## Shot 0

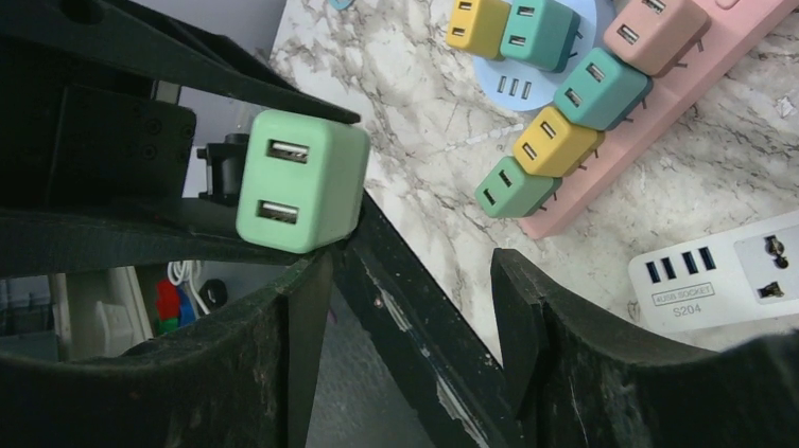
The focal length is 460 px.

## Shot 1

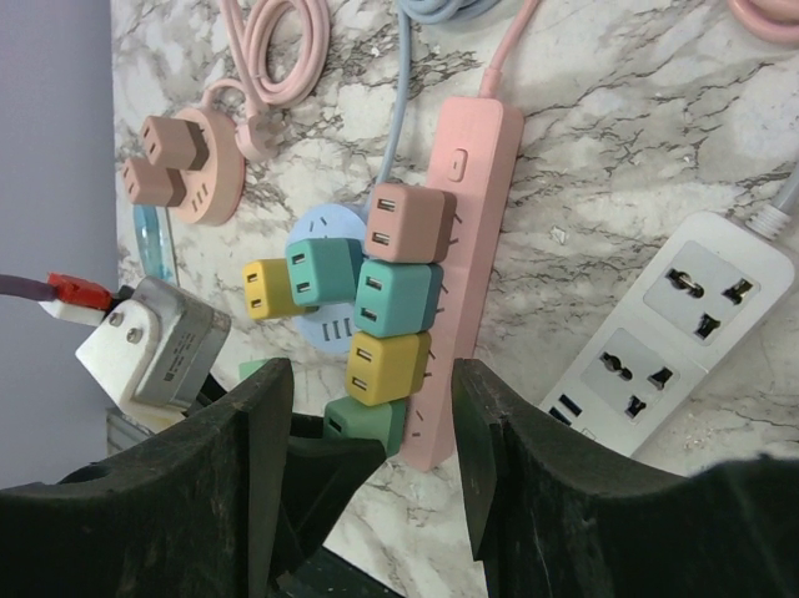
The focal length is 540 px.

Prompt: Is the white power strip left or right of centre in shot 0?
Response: right

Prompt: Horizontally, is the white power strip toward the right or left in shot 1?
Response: right

